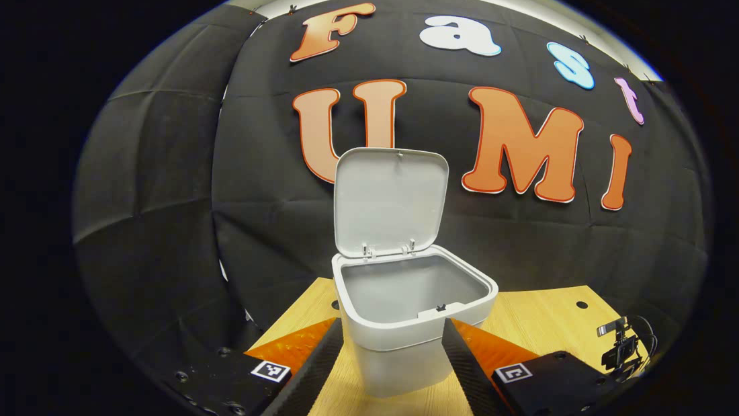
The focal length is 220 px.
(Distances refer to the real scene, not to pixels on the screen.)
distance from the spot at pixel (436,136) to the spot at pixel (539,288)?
~27.8 in.
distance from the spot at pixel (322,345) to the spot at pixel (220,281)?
~31.4 in.
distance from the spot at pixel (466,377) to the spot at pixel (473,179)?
~20.4 in.
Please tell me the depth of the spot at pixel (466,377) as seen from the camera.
~2.6 in.
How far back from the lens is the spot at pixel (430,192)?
~15.4 in.
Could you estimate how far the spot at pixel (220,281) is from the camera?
~25.0 in.
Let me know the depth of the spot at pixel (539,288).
~21.9 in.
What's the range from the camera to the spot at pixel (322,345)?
~3.9 in.
